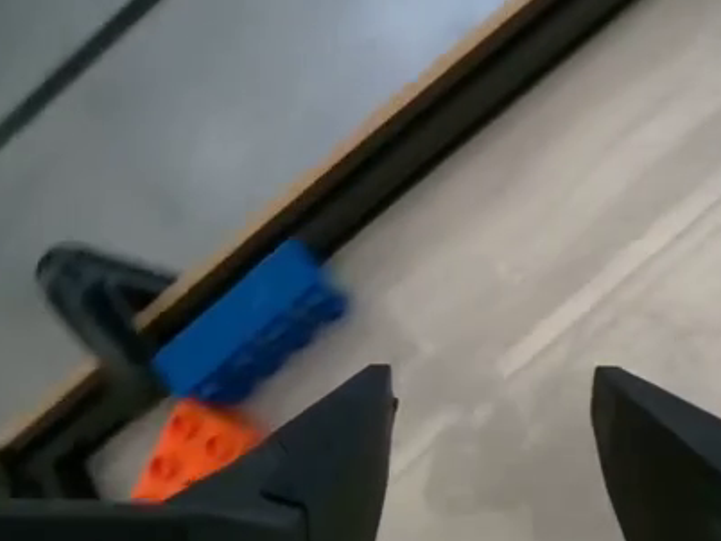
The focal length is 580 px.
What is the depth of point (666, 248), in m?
0.20
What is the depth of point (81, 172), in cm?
135.2
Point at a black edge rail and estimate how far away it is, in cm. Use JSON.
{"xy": [436, 92], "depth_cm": 21.8}
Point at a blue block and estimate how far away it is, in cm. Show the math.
Location: (248, 319)
Endpoints: (175, 397), (323, 269)
Apparent size = √((323 - 175)² + (397 - 269)²) = 196 px
Physical size ≈ 6.7 cm
Depth = focal length · physical size / apparent size = 580 · 6.7 / 196 = 19.8 cm
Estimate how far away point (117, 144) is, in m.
1.34
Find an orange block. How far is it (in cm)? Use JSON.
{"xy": [194, 452], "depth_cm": 20.5}
